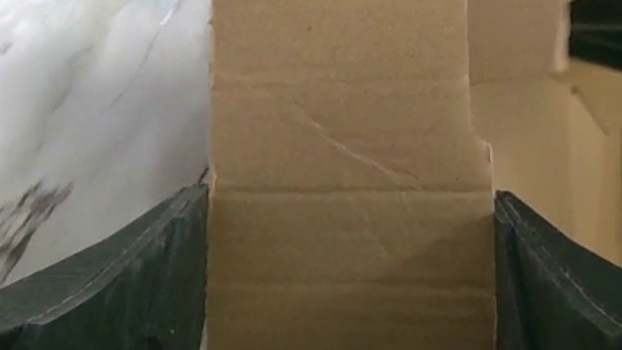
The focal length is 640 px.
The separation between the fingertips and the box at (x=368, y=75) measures 3 cm.
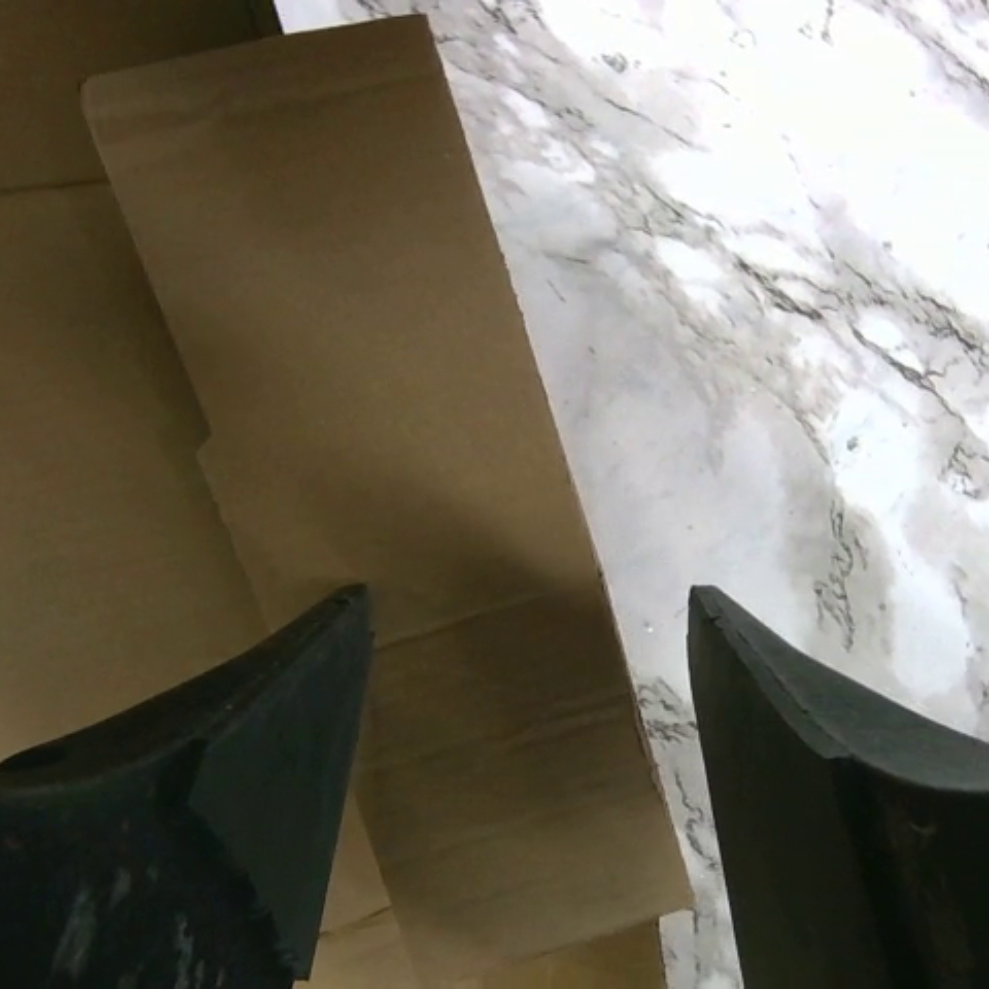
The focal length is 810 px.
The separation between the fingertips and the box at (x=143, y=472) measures 9 cm.
